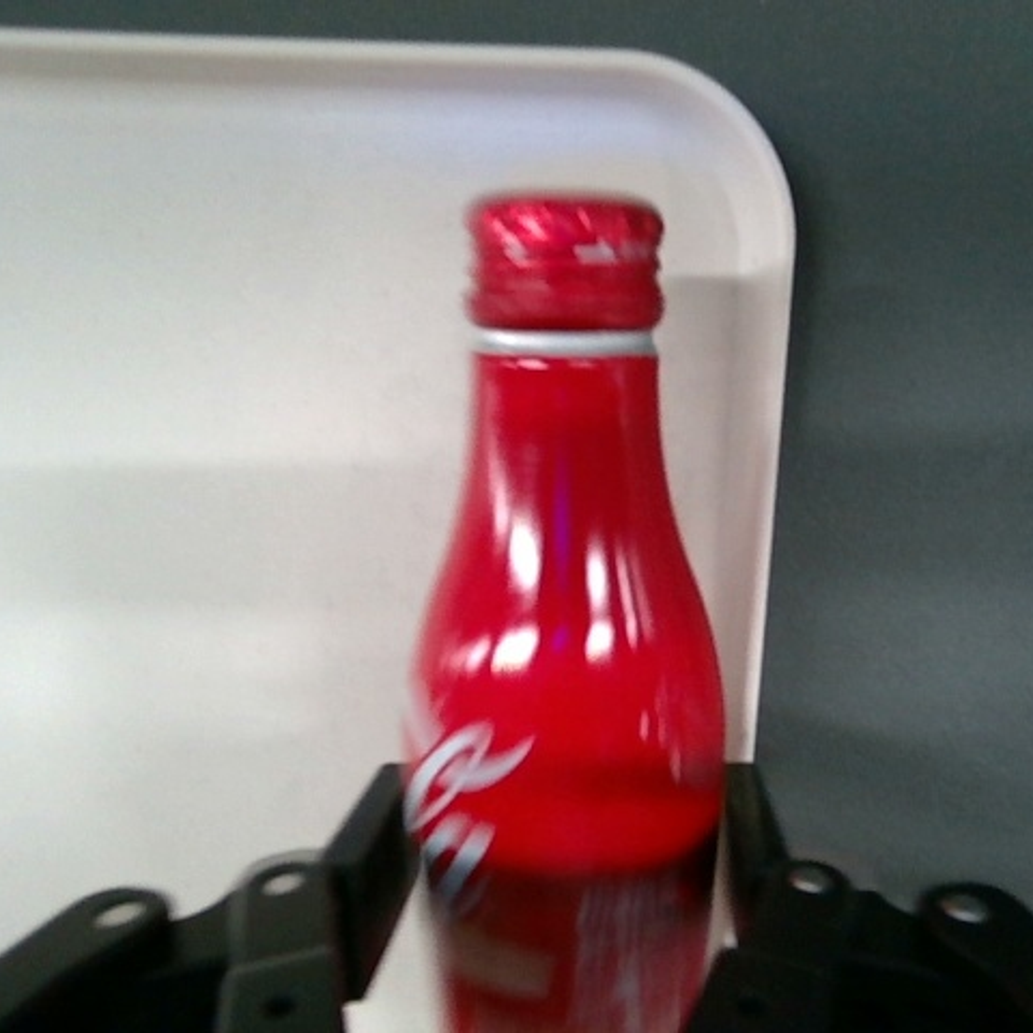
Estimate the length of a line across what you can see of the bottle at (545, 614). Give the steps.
True span ~ 3.8 cm
Opposite edges: (427, 614), (704, 614)
Span in the image = 704 - 427 = 277 px
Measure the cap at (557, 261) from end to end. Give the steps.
True span ~ 2.3 cm
Opposite edges: (475, 260), (658, 264)
Span in the image = sqrt((658 - 475)**2 + (264 - 260)**2) = 183 px
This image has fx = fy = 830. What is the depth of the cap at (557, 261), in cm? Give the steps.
Depth = focal length * true span / span in the image = 830 * 2.3 / 183 = 10.4 cm
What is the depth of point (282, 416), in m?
0.172
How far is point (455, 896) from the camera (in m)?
0.113
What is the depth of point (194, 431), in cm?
17.3
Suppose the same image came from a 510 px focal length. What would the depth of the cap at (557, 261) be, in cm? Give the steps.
Depth = focal length * true span / span in the image = 510 * 2.3 / 183 = 6.4 cm
